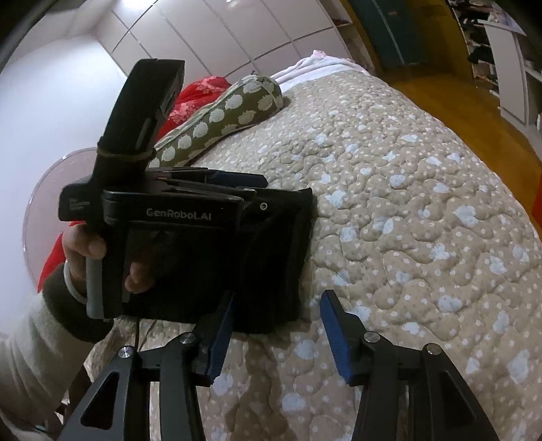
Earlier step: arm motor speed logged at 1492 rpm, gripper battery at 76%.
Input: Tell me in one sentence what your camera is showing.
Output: A black gripper reaches over a bed with a pale floral cover, where a dark folded garment lies, with a patterned cushion and some red fabric further back and another black gripper-like device and a hand at the left.
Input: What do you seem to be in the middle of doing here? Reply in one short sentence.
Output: I seem to be handling or folding a dark piece of clothing on a bed.
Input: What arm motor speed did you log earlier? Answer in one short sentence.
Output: The arm motor speed I logged was 1492 rpm.
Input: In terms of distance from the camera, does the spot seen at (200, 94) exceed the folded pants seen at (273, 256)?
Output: Yes
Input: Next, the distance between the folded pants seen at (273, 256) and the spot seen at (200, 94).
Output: 132.6 cm
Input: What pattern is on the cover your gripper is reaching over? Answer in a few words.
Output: Small, pale flower-like print
